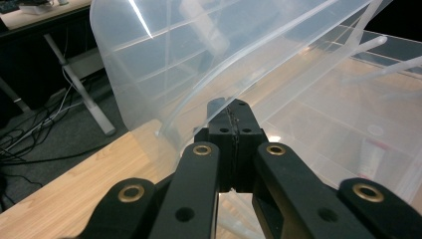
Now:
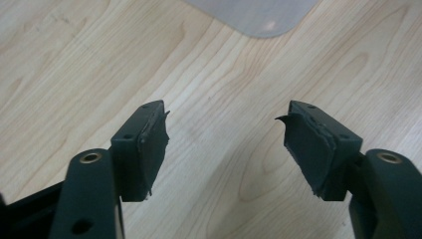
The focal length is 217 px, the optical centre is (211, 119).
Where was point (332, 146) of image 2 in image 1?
on the gripper
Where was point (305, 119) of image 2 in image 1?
on the gripper
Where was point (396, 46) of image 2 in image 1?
out of view
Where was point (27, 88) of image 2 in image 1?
out of view
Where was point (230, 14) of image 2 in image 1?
out of view
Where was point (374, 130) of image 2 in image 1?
out of view
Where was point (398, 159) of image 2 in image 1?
on the gripper
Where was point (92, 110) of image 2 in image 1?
out of view
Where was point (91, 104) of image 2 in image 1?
out of view
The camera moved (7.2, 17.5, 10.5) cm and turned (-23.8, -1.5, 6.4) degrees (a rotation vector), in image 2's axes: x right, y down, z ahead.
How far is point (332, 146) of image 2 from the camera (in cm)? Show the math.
Match in image 1: it moves with the camera, so can't triangulate
Depth ≈ 7.3 cm
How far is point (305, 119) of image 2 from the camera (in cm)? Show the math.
Match in image 1: it moves with the camera, so can't triangulate
Depth ≈ 9.0 cm
